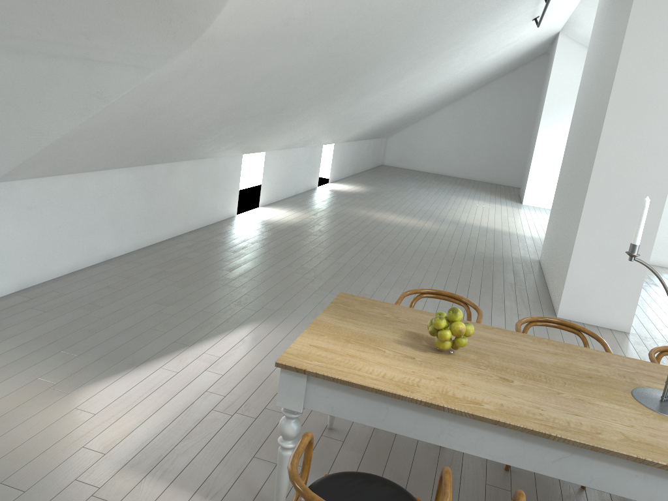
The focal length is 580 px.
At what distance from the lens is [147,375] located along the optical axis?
3648 mm

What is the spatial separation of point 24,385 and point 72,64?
81.6 inches

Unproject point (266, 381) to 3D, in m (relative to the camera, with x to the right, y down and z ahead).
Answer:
(-0.44, 0.97, 3.78)

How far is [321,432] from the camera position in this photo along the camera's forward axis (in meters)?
3.30

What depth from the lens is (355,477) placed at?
7.09 feet

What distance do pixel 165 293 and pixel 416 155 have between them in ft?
48.7

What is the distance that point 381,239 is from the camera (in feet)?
27.5

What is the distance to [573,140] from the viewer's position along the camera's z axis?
294 inches

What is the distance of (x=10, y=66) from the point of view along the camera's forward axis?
3.99 m

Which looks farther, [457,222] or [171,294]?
[457,222]

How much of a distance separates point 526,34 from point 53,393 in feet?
34.2

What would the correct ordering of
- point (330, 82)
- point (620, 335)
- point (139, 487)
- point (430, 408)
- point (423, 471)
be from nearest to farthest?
1. point (430, 408)
2. point (139, 487)
3. point (423, 471)
4. point (620, 335)
5. point (330, 82)

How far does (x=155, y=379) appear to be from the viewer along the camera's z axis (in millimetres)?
3608

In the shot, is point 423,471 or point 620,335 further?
point 620,335

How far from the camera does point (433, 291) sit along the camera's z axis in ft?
12.5

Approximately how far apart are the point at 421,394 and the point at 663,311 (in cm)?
575

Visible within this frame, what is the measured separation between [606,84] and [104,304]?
5179mm

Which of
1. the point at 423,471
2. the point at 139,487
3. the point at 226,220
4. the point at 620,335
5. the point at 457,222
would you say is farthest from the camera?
the point at 457,222

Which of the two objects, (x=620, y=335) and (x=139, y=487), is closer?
(x=139, y=487)

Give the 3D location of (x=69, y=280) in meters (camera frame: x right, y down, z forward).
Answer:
(-2.30, 0.42, 5.04)

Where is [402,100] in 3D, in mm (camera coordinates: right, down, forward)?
(1366, -2641, 11480)

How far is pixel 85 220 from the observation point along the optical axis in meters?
5.29

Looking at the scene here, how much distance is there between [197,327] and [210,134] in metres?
2.44
